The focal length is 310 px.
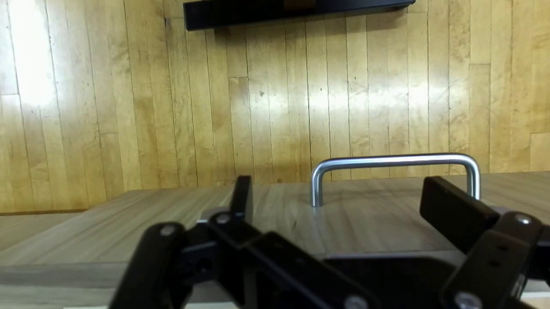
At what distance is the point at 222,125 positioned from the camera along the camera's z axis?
0.939m

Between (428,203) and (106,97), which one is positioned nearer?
(428,203)

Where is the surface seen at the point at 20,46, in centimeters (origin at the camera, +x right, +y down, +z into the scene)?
(-76.9, -31.3, 93.8)

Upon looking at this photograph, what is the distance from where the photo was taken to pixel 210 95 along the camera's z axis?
3.058 ft

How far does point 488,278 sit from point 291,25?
36.13 inches

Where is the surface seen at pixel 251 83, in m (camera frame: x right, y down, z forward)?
(-0.078, -0.198, 0.925)

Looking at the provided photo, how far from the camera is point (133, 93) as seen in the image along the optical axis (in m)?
0.939

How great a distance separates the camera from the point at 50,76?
94.3 cm

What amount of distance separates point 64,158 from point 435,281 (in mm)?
1125

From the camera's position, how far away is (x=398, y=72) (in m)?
0.909

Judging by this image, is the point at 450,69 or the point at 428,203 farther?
the point at 450,69

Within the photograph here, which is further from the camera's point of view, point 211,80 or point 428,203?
point 211,80

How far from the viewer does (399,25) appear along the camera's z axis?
896 mm

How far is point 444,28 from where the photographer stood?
0.894m

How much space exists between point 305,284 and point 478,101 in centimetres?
102.8

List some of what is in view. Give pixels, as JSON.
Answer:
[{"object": "handle", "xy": [393, 162]}]

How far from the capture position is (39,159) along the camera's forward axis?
0.968 metres

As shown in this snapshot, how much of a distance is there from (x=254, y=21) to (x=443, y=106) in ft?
1.938
